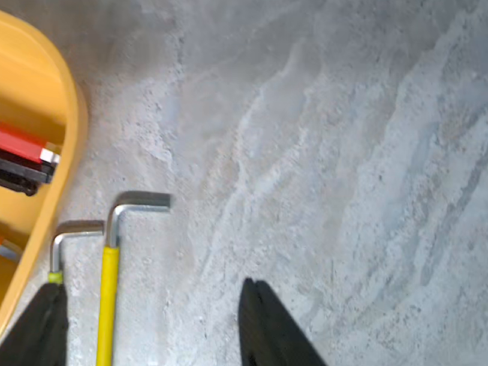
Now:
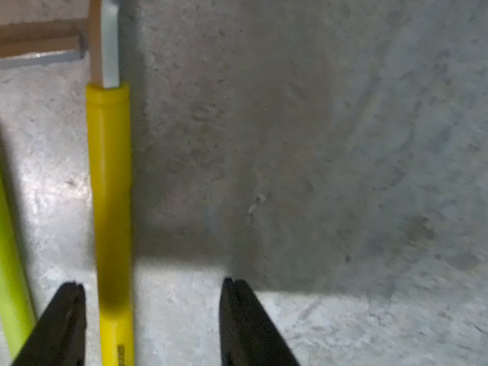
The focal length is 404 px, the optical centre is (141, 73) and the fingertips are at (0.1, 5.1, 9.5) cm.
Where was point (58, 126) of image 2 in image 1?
[89, 264]
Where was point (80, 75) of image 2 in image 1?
[101, 242]
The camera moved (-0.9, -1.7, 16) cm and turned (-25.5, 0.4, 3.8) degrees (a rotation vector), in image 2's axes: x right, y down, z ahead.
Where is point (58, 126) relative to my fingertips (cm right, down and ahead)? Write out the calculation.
In image 1: (89, 264)
Lens distortion: small, but non-square pixels can throw off triangulation
Depth by eye ≈ 9.3 cm
Right of the camera = (x - centre x) * depth / focal length = (58 - 141) * 9.3 / 404 = -1.9 cm
Down from the camera = (y - centre y) * depth / focal length = (126 - 73) * 9.3 / 404 = 1.2 cm
Offset = (right, down, depth) - fingertips = (-1.9, 1.2, 9.3) - (0.1, 5.1, 9.5) = (-2.0, -3.9, -0.2) cm
Between the fingers? no
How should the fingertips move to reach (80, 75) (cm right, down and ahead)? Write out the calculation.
In image 1: (101, 242)
Lens distortion: small, but non-square pixels can throw off triangulation
Depth by eye ≈ 8.9 cm
Right of the camera = (x - centre x) * depth / focal length = (80 - 141) * 8.9 / 404 = -1.3 cm
Down from the camera = (y - centre y) * depth / focal length = (75 - 73) * 8.9 / 404 = 0.0 cm
Offset = (right, down, depth) - fingertips = (-1.3, 0.0, 8.9) - (0.1, 5.1, 9.5) = (-1.4, -5.1, -0.6) cm
Between the fingers? no
